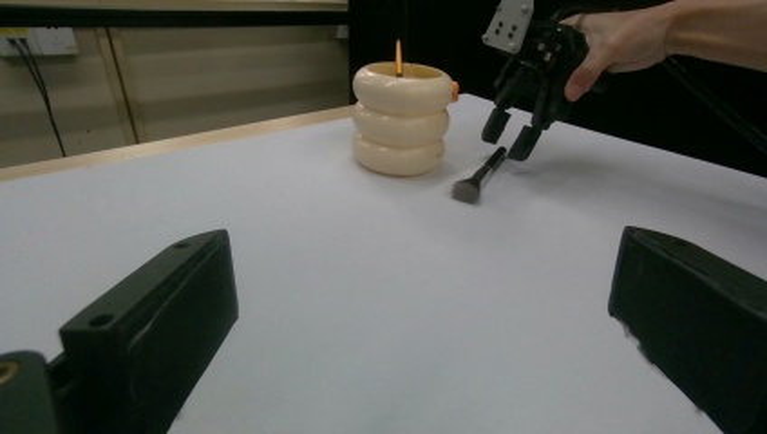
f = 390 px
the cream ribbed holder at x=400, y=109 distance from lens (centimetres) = 36.9
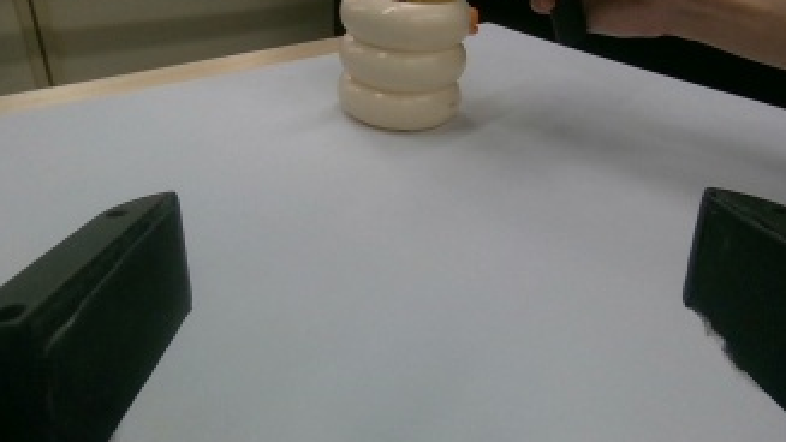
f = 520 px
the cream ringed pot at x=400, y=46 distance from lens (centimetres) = 37.5
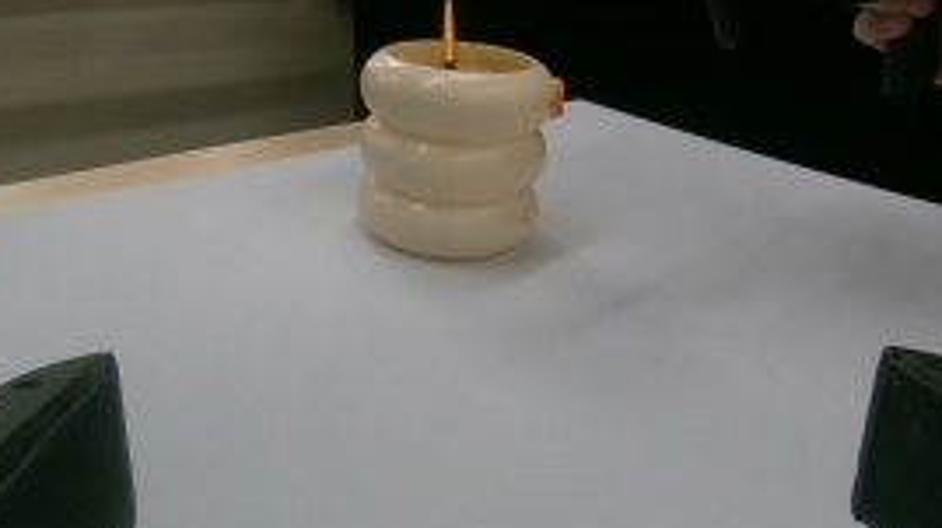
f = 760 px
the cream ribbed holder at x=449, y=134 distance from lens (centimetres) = 37.1
